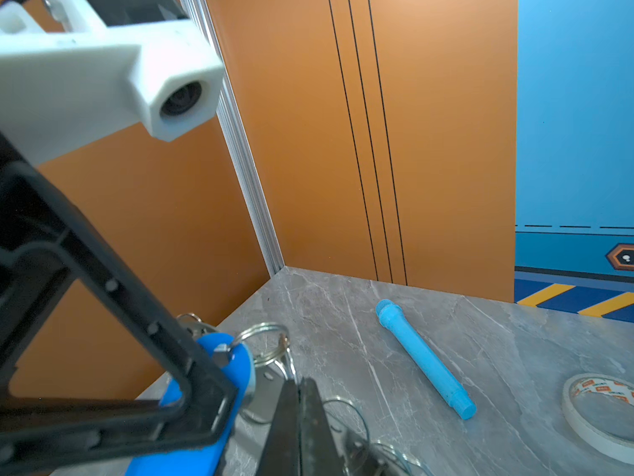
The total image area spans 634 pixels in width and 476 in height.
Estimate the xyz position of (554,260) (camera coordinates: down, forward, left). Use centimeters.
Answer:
(3.5, 50.8, -40.0)

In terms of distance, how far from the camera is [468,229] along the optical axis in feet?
1.846

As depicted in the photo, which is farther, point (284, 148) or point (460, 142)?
point (284, 148)

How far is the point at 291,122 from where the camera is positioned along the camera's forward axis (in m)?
0.674

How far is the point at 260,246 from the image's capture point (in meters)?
0.876

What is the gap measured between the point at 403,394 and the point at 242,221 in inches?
22.57

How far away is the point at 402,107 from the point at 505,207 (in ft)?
0.801

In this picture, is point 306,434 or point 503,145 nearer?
point 306,434

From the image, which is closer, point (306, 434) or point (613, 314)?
point (306, 434)

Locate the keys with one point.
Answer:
(184, 468)

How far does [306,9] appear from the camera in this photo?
543 mm

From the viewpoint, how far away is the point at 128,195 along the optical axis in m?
0.574

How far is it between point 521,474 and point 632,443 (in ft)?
0.384

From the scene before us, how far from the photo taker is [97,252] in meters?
0.064

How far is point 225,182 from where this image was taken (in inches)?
30.14

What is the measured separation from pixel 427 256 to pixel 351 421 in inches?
13.72

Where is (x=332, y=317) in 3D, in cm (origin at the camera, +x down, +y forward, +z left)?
(16.8, 65.6, -3.3)

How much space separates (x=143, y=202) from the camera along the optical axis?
59.8 centimetres
